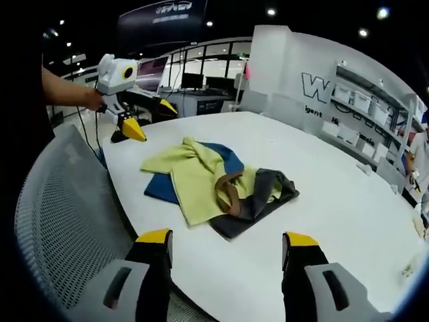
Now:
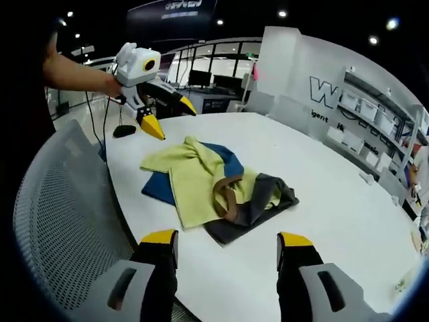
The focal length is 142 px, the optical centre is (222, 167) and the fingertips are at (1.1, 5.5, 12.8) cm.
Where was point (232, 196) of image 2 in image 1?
[235, 192]
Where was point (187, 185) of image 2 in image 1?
[189, 184]
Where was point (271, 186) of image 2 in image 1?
[271, 180]
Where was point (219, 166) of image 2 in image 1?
[219, 163]
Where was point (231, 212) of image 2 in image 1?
[235, 207]
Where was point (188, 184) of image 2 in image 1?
[189, 183]
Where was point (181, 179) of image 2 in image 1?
[182, 178]
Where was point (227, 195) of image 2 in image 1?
[229, 191]
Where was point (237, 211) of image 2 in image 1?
[241, 206]
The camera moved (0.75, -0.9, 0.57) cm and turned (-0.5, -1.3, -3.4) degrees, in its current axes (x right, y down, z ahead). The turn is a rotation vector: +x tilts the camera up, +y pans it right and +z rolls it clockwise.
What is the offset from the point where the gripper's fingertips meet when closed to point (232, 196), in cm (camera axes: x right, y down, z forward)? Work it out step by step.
Match in image 1: (235, 192)
Lens distortion: small
Corrected for the turn = (235, 192) rotated by (0.5, 1.3, 3.4) degrees = (237, 192)
Shift in x = 237 - 232 = 5 px, too small to triangulate
Estimated depth ~ 27.5 cm
Right of the camera = (x - centre x) * depth / focal length = (232 - 222) * 27.5 / 142 = 1.9 cm
Down from the camera = (y - centre y) * depth / focal length = (196 - 167) * 27.5 / 142 = 5.6 cm
Offset = (right, down, depth) - fingertips = (1.9, 5.6, 27.5) - (1.1, 5.5, 12.8) = (0.8, 0.1, 14.7) cm
Is that point where the fingertips would close? no
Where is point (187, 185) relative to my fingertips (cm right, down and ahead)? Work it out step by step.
Match in image 1: (189, 184)
Lens distortion: small
Corrected for the turn = (189, 184) rotated by (0.5, 1.3, 3.4) degrees = (192, 181)
Shift in x = 192 - 187 = 5 px, too small to triangulate
Estimated depth ~ 28.9 cm
Right of the camera ~ -7.4 cm
Down from the camera ~ 3.7 cm
Offset = (right, down, depth) - fingertips = (-7.4, 3.7, 28.9) - (1.1, 5.5, 12.8) = (-8.5, -1.8, 16.1) cm
Is that point where the fingertips would close? no
